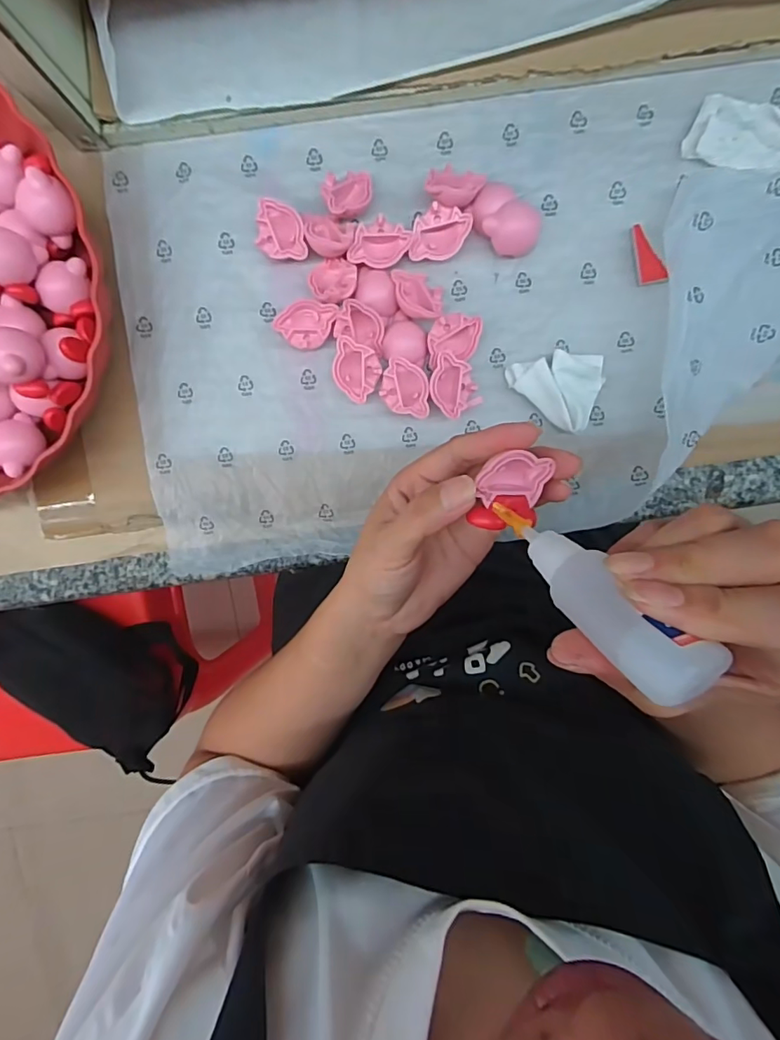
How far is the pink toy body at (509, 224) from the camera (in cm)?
29.2
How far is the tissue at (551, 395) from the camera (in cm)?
30.2
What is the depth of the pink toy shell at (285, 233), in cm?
29.7
